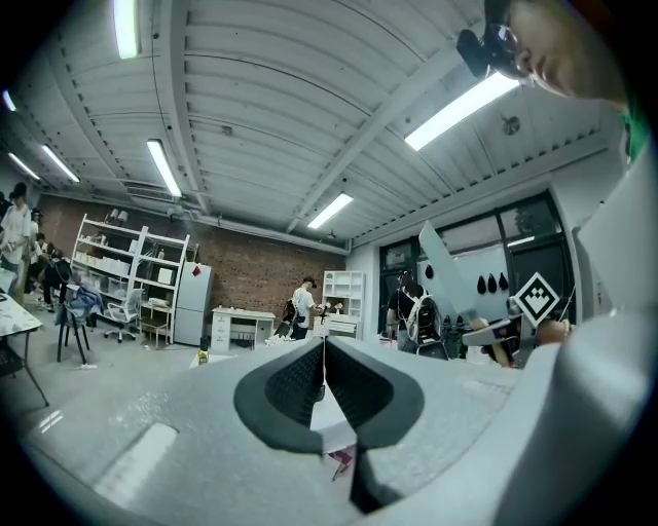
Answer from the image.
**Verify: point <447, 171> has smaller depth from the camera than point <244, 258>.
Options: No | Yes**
Yes

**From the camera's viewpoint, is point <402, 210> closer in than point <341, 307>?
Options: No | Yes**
Yes

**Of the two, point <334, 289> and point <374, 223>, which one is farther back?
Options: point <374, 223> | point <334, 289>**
point <334, 289>

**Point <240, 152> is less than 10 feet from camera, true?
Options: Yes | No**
Yes

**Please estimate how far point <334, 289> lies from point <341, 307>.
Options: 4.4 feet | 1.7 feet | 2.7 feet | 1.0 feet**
1.7 feet

